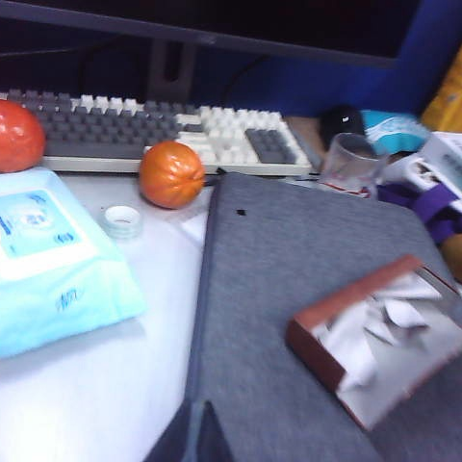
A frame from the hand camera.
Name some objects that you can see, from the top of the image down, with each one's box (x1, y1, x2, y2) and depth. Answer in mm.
1. blue wet wipes pack: [361, 110, 430, 154], 743 mm
2. clear plastic cup: [319, 133, 388, 197], 581 mm
3. red tomato: [140, 141, 205, 209], 489 mm
4. white tape roll: [102, 206, 142, 240], 469 mm

